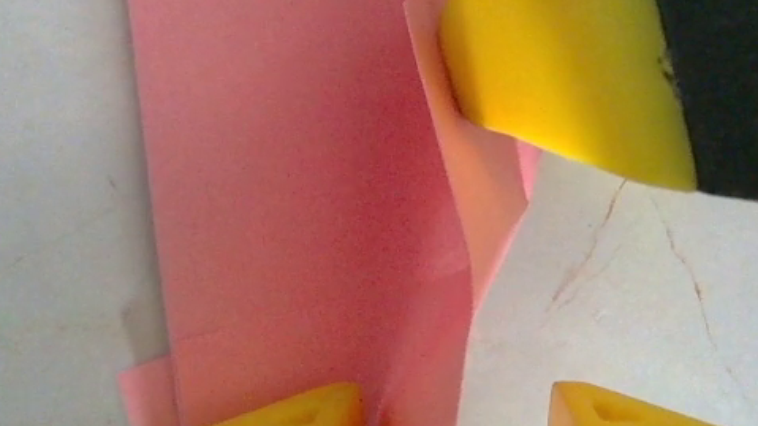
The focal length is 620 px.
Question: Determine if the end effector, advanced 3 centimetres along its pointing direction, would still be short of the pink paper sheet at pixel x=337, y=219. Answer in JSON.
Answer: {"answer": false}

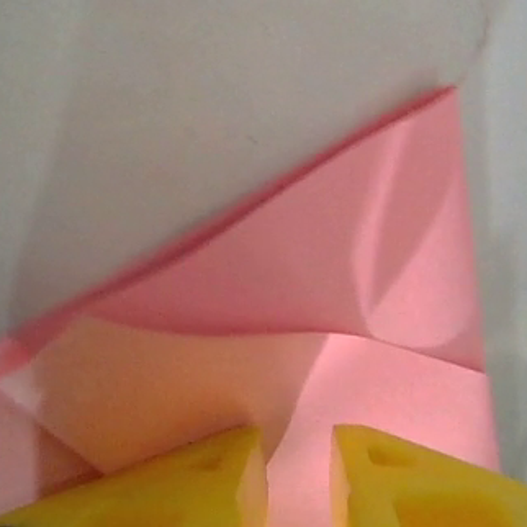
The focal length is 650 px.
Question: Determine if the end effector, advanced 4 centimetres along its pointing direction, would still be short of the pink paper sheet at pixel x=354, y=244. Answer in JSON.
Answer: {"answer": false}

